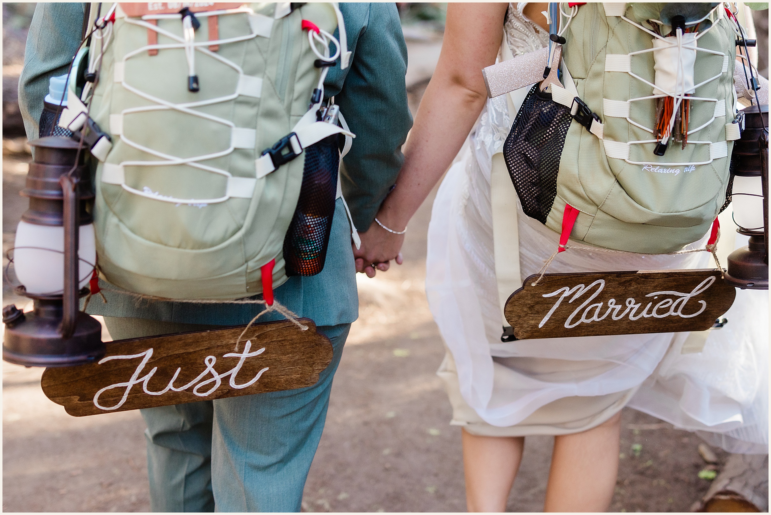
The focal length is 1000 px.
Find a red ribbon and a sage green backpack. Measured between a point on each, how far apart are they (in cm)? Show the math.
Red ribbon: at (267, 281), depth ≈ 128.9 cm
Sage green backpack: at (203, 139), depth ≈ 119.6 cm
Gap across the image ≈ 18.4 cm
Depth gap = 128.9 - 119.6 = 9.3 cm
Distance = √(gap across the image² + depth gap²) = √(18.4² + 9.3²) = 20.6 cm
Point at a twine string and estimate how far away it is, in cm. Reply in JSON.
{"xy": [209, 301], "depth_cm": 130.8}
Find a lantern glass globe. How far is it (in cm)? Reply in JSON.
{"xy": [49, 257], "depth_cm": 118.7}
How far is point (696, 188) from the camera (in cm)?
136.3
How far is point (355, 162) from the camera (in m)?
1.585
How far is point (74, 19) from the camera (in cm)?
136.9
